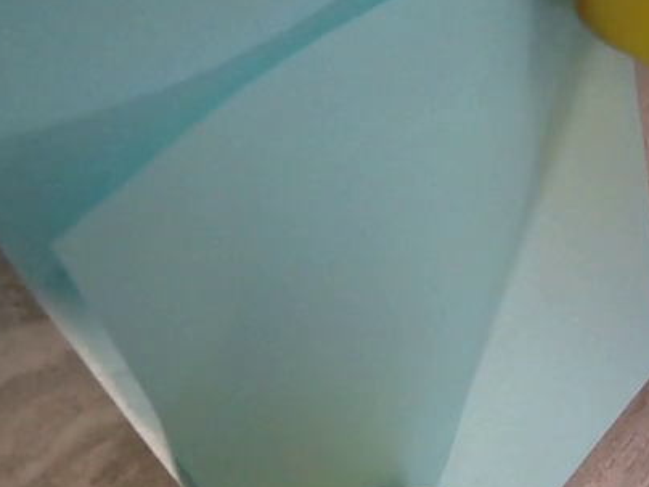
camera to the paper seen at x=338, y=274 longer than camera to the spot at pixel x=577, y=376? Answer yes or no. no
